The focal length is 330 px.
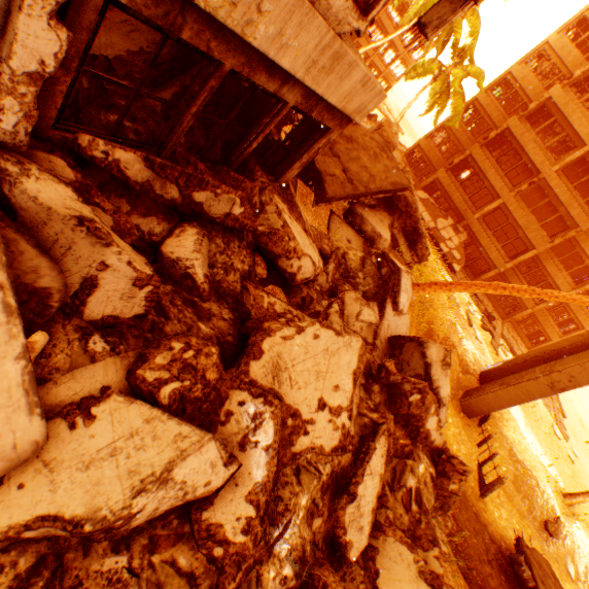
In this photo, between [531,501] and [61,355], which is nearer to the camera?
[61,355]

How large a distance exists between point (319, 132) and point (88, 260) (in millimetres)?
4899

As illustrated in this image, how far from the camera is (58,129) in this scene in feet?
12.0

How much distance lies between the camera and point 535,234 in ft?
85.3

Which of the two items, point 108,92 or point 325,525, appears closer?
point 325,525

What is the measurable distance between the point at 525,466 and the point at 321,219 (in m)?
18.8

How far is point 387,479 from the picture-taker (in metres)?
5.17

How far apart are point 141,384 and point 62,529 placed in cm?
131

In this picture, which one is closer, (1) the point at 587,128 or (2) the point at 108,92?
(2) the point at 108,92

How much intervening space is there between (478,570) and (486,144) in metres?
28.6

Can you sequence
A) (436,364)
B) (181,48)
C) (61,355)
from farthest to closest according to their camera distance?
1. (436,364)
2. (181,48)
3. (61,355)

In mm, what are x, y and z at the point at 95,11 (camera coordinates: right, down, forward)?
(-1685, -2393, 2820)

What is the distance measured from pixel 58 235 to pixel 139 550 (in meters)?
3.12

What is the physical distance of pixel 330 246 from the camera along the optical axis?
804 cm

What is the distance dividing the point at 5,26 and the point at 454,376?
2128 cm

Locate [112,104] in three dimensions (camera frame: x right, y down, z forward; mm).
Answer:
(-2501, -2618, 4580)

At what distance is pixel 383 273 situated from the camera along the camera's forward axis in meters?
7.92

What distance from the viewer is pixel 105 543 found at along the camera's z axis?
10.2 feet

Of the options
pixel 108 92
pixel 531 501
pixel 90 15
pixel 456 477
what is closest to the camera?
pixel 90 15

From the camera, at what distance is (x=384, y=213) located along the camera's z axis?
456 inches

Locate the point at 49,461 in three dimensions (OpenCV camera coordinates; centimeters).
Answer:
(-205, 140, 278)

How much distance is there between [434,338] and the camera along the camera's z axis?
57.8ft

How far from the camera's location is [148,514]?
2.94 metres
